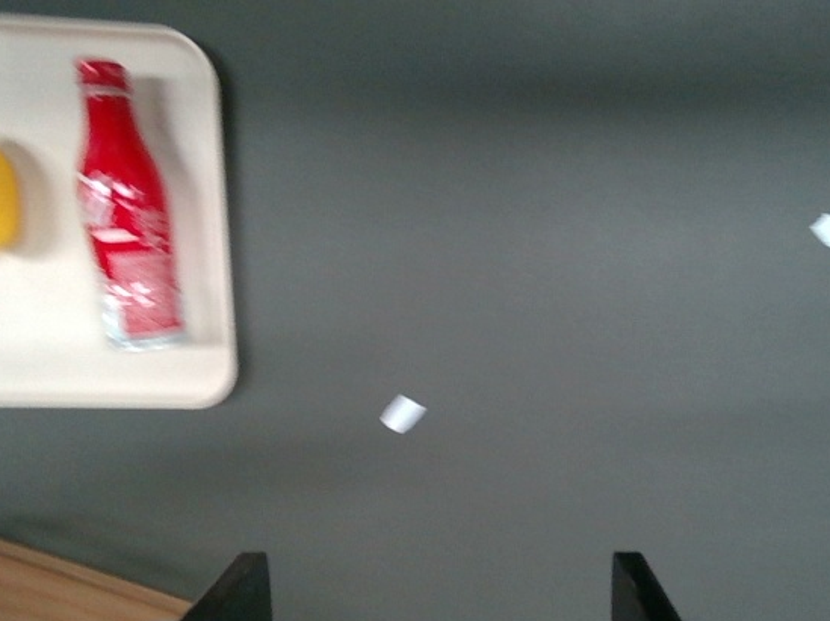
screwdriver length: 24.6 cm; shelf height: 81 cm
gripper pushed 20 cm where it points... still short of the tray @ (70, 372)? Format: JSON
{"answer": true}
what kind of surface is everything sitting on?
a plain dark grey surface
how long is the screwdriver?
24.6 cm
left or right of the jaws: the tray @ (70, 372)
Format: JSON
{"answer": "left"}
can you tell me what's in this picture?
a red bottle and part of something yellow sit in a cream tray on a dark grey surface, with two small white pieces lying nearby, a bit of wood in the corner and black gripper fingers at the bottom edge.
